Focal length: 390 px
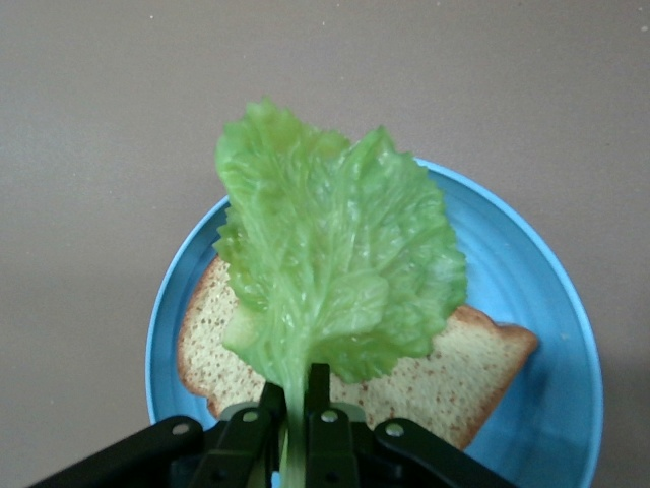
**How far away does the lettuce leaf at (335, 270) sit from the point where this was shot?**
5.5 inches

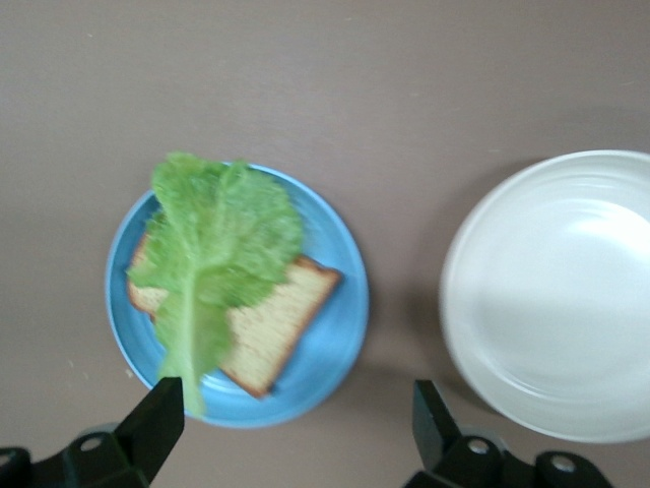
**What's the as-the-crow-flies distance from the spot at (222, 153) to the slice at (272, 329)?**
5.6 inches

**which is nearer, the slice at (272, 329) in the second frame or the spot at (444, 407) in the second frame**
the spot at (444, 407) in the second frame

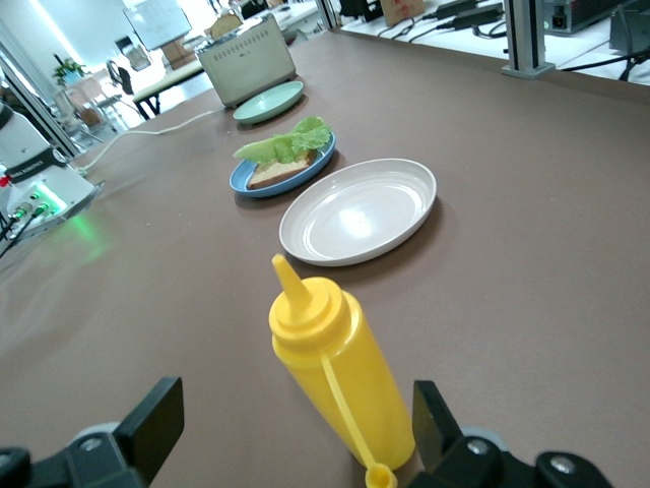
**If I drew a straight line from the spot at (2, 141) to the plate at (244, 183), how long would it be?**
26.4 inches

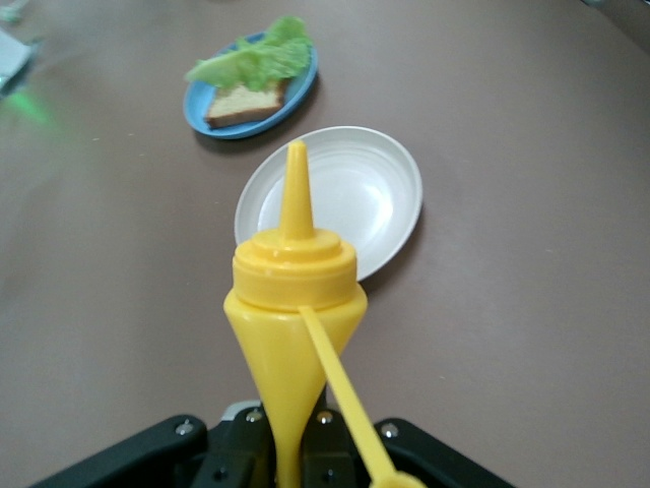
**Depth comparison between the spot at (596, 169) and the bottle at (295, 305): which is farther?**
the spot at (596, 169)

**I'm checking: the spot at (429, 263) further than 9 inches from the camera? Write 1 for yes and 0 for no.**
1

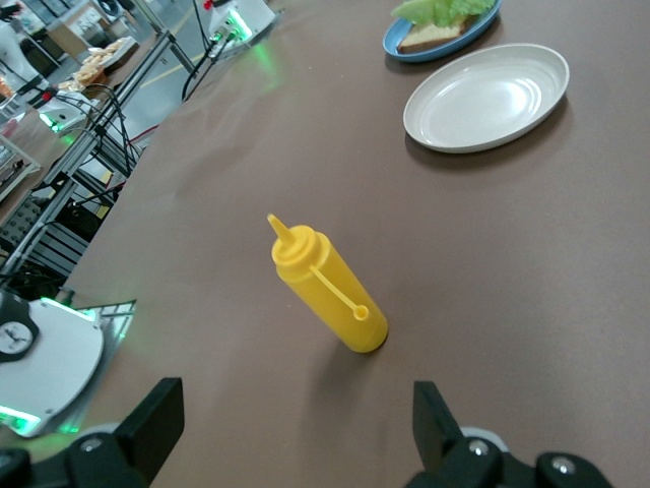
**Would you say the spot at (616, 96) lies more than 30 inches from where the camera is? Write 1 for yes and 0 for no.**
0

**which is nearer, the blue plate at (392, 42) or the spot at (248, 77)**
the blue plate at (392, 42)

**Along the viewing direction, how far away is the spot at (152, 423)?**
4.9 inches

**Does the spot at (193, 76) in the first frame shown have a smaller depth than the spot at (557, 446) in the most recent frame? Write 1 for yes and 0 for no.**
1

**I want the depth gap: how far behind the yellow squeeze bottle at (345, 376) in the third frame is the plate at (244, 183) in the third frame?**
19.2 inches

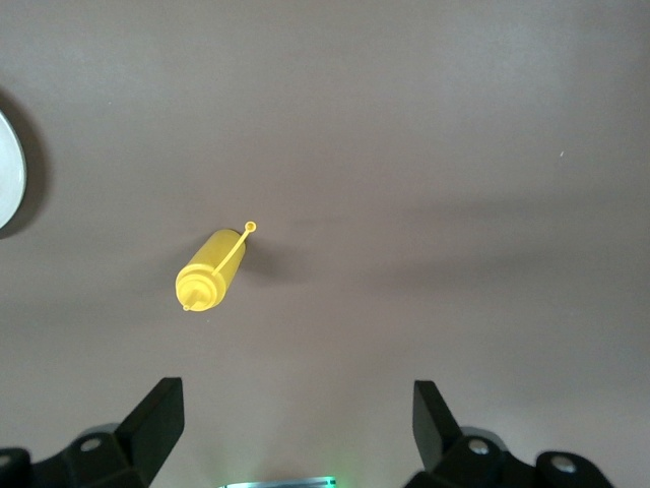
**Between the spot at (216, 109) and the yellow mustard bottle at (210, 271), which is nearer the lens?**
the yellow mustard bottle at (210, 271)

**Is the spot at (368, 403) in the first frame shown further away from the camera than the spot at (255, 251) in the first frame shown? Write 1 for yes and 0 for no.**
1

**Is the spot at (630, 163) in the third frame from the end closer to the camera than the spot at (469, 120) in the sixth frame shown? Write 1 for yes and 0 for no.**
1

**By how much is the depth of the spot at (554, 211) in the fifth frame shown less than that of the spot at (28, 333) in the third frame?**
8.3 inches

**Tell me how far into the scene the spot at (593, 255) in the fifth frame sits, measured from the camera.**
13.3 inches

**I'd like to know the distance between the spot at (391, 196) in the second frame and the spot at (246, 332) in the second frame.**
5.9 inches

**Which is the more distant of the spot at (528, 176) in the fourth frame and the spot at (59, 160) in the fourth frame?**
the spot at (59, 160) in the fourth frame

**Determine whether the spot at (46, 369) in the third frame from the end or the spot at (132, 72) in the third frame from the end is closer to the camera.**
the spot at (46, 369) in the third frame from the end

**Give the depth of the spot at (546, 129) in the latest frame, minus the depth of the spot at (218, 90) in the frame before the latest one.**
-21.0 inches

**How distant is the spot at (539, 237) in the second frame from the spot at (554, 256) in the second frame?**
0.7 inches

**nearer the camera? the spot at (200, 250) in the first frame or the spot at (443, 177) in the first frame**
the spot at (443, 177) in the first frame

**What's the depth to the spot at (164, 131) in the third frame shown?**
51.6 inches

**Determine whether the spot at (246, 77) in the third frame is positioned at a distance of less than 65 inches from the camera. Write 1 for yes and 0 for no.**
1

